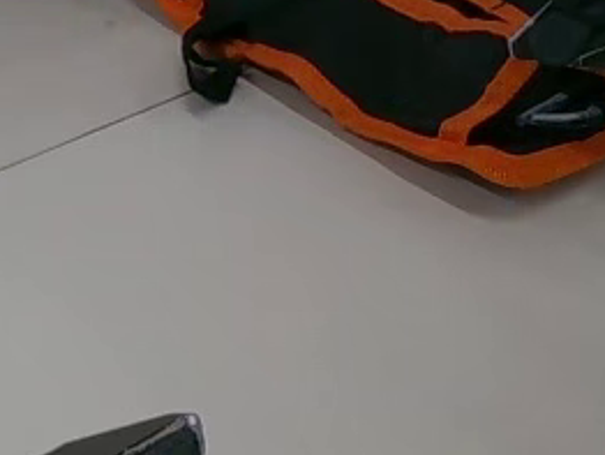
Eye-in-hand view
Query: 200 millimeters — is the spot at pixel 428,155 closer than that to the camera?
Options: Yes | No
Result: No
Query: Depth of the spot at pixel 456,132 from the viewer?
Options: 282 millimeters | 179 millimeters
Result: 282 millimeters
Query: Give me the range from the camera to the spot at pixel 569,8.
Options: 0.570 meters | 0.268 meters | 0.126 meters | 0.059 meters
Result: 0.268 meters
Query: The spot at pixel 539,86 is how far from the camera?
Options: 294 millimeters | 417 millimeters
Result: 294 millimeters
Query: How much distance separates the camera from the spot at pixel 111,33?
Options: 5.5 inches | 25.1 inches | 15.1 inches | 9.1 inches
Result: 15.1 inches
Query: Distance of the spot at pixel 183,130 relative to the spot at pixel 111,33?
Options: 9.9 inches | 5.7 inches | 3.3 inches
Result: 3.3 inches
